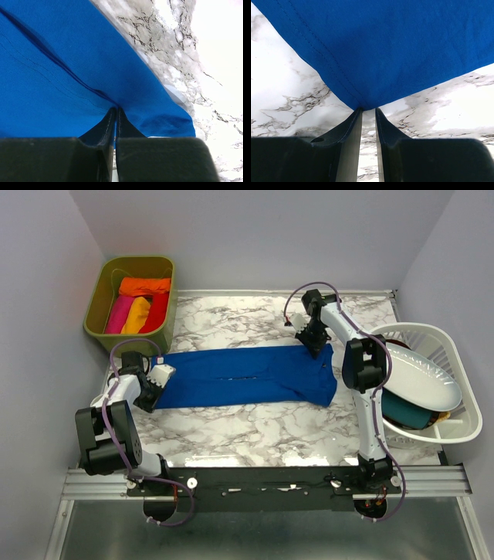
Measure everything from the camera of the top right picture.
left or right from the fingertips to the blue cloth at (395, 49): right
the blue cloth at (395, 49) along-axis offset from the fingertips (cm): 1.6
